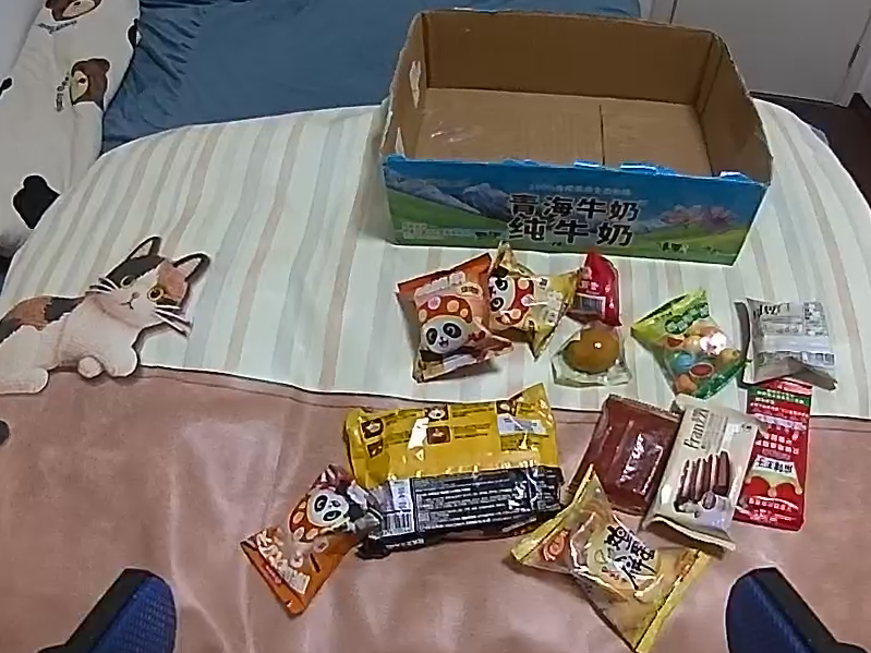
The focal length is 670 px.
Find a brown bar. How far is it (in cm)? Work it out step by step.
Location: (633, 452)
Endpoints: (589, 441), (663, 469)
Apparent span = sqrt((663 - 589)**2 + (469 - 441)**2) = 79 px
Real span ~ 6.0 cm
Distance = focal length * real span / apparent span = 670 * 6.0 / 79 = 50.9 cm
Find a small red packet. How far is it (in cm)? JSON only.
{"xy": [600, 288], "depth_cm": 54.1}
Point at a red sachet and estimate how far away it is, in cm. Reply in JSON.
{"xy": [775, 452], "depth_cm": 47.9}
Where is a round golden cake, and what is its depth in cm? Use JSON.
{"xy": [592, 355], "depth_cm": 52.2}
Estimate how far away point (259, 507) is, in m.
0.477
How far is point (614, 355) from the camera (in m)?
0.525
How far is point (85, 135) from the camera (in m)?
1.060
